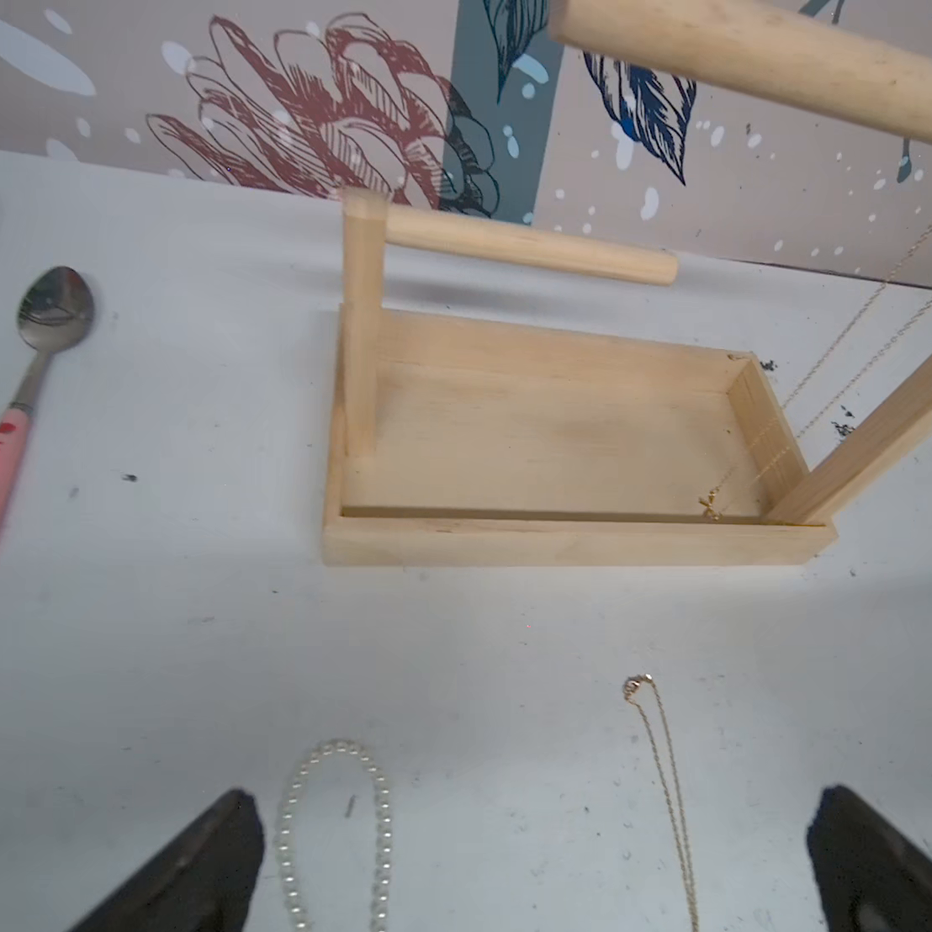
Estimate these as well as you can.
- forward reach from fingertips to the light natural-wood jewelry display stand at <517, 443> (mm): 282
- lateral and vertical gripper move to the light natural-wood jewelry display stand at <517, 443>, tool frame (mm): left 10, down 52
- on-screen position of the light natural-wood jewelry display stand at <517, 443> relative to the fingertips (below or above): above
